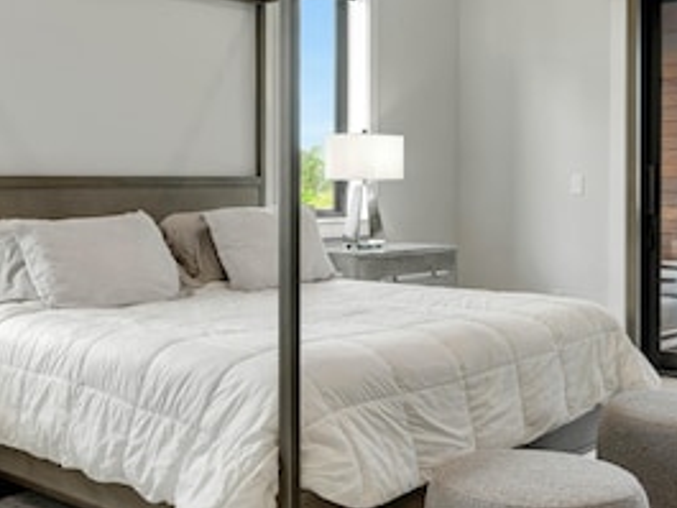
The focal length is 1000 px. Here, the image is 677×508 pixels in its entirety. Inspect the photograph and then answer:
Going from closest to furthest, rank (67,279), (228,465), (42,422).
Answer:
(228,465), (42,422), (67,279)

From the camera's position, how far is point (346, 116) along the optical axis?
561cm

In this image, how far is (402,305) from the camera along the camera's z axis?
357 centimetres

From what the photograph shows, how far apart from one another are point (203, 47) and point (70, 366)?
223 centimetres

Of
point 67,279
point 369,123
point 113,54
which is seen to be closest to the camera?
point 67,279

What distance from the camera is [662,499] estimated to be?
290 centimetres

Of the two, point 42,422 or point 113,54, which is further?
point 113,54

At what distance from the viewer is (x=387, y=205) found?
576cm

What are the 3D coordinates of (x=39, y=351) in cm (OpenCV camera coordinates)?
(-89, 28, 297)

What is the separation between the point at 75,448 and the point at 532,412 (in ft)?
4.42

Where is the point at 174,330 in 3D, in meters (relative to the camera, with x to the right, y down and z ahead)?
(-0.47, 0.22, 2.90)

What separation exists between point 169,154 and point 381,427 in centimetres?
232

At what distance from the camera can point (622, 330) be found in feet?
11.8

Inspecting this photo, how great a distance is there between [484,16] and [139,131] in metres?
2.64

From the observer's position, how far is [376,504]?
2.46 meters

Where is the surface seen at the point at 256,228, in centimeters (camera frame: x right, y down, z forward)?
(-35, -11, 424)

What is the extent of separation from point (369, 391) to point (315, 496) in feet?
0.99

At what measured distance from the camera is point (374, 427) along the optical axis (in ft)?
8.34

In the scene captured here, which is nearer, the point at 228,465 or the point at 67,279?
the point at 228,465

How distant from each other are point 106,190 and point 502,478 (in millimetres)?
2391

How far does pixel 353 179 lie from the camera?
4.98 meters

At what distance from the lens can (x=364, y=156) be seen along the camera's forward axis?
4945mm

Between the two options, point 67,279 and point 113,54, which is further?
point 113,54
